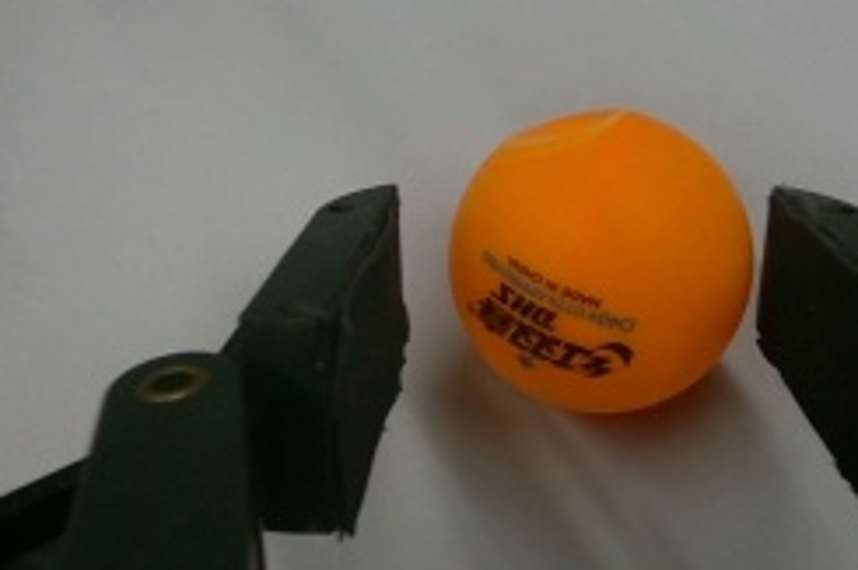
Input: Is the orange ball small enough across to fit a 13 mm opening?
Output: nope
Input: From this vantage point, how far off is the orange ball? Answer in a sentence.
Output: The camera is 75 mm from the orange ball.
